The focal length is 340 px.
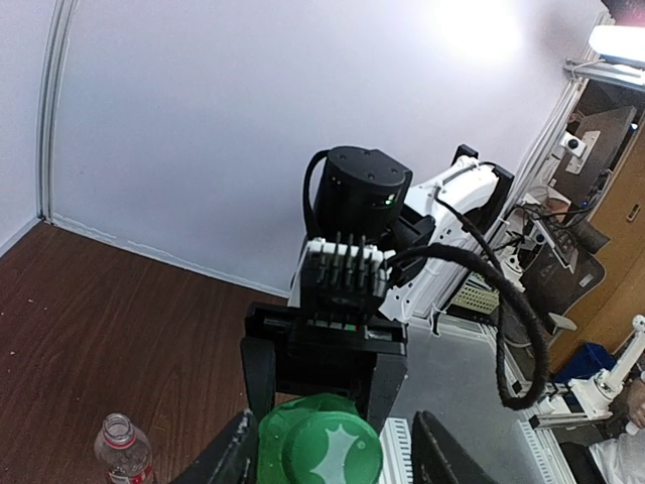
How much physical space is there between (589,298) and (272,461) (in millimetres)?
2871

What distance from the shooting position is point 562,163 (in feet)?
2.370

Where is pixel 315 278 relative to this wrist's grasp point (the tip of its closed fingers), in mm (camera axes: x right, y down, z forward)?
(-7, -43, 40)

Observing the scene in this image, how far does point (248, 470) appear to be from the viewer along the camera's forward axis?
3.17 inches

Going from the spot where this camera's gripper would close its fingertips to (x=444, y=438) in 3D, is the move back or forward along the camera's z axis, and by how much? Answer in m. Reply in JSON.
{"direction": "back", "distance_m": 0.020}

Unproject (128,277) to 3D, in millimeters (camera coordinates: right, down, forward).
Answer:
(-392, 49, 576)

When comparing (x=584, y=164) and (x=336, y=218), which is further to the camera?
(x=584, y=164)

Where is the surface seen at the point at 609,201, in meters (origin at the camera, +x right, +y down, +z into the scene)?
(2.248, -0.414, 2.093)

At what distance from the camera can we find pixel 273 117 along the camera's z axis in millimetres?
584

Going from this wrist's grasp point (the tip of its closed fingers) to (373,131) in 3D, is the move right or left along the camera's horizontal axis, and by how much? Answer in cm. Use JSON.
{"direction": "right", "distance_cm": 7.8}

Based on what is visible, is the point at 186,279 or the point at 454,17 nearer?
the point at 454,17

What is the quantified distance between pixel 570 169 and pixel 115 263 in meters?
1.019

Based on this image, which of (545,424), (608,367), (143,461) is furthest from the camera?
(608,367)

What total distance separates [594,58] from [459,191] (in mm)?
558

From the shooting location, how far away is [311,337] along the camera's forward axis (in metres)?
0.189

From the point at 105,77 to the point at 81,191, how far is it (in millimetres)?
264

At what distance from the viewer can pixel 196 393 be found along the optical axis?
452mm

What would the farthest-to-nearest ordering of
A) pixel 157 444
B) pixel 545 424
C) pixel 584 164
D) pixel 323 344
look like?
pixel 545 424 > pixel 584 164 > pixel 157 444 > pixel 323 344

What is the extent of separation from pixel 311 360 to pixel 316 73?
1.706ft

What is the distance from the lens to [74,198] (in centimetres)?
61.9

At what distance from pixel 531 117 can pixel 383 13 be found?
1.243 feet

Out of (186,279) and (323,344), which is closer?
(323,344)

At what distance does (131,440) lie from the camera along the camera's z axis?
0.236m

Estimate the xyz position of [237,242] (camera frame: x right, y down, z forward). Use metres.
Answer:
(-0.203, -0.021, 0.714)

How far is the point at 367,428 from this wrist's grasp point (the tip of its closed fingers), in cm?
1.0

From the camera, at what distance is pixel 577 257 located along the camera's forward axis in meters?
1.762

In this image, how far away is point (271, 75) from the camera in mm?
542
